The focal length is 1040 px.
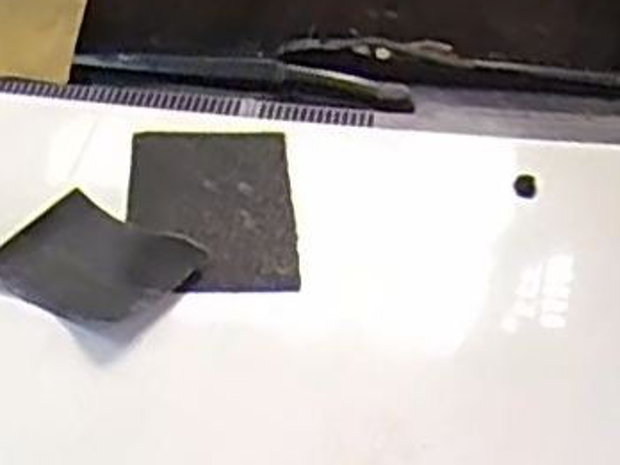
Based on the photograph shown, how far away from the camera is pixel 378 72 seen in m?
1.112

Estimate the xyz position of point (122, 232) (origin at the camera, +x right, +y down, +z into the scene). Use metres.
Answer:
(-0.155, 0.000, 0.855)

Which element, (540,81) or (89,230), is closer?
(89,230)

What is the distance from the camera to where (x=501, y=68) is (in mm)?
1117

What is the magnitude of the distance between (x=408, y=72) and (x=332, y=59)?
80 mm

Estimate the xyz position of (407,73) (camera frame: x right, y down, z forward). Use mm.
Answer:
(98, -162, 1113)

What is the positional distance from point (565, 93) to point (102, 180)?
0.494 m

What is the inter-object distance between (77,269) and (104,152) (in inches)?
6.66

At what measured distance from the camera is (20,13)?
3.799 ft

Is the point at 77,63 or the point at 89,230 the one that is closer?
the point at 89,230

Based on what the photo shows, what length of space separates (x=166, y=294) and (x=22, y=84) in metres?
0.401

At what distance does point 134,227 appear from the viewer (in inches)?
33.89

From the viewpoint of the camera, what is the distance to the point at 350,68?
3.643ft

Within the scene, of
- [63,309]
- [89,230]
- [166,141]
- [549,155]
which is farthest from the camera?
[549,155]

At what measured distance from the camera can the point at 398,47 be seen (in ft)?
3.700

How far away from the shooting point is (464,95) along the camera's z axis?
1.101 meters

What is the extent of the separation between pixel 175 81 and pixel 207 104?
0.050 meters

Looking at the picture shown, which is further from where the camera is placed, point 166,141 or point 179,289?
point 166,141

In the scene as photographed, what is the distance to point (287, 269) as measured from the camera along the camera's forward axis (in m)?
0.840

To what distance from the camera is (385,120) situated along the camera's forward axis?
1049 millimetres

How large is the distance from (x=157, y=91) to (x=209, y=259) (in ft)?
0.931

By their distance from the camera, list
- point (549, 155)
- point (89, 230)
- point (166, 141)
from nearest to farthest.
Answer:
point (89, 230), point (166, 141), point (549, 155)

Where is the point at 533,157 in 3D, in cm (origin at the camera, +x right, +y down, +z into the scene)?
(22.3, -7.4, 109.4)
